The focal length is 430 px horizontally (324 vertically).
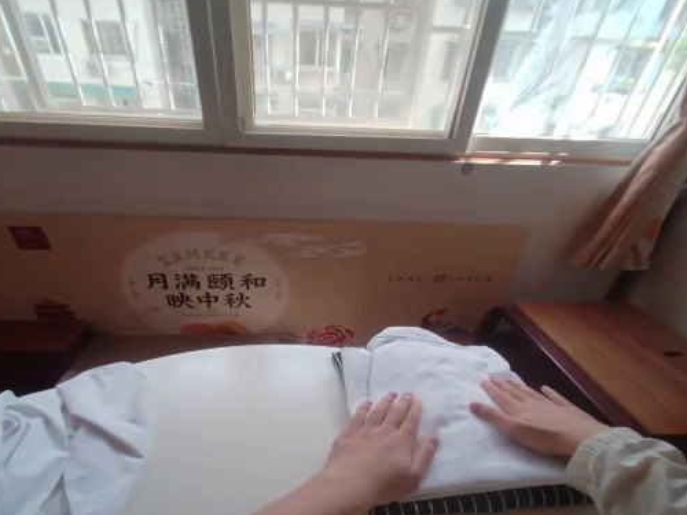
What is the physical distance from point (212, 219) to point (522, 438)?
1208 millimetres

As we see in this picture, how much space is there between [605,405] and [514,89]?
113.9cm

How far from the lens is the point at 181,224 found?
140.3 centimetres

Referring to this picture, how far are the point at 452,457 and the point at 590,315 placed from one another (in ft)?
3.72

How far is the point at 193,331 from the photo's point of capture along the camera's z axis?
1568 mm

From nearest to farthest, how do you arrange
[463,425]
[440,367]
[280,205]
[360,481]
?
[360,481]
[463,425]
[440,367]
[280,205]

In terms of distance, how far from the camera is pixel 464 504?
378 mm

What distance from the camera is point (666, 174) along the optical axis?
1.39m

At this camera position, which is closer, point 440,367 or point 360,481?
point 360,481

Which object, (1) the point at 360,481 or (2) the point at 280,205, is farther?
(2) the point at 280,205

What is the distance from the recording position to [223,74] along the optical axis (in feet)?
4.12

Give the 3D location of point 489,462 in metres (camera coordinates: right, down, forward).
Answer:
(0.153, 0.278, 0.405)

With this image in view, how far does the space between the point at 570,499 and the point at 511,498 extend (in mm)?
64

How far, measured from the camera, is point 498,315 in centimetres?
143.3

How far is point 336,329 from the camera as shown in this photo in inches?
62.38

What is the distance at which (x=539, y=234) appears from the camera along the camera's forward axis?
153.9cm

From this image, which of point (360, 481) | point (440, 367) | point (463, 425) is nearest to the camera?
point (360, 481)

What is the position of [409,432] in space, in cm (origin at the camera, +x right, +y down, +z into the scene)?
(7.6, 26.1, 45.2)

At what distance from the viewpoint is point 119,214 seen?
135.8 cm

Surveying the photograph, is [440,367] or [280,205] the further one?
[280,205]

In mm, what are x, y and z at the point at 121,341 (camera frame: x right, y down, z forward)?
(-821, 405, 1525)

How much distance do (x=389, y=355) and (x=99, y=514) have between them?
424 mm

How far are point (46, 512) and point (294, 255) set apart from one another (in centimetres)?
114.5
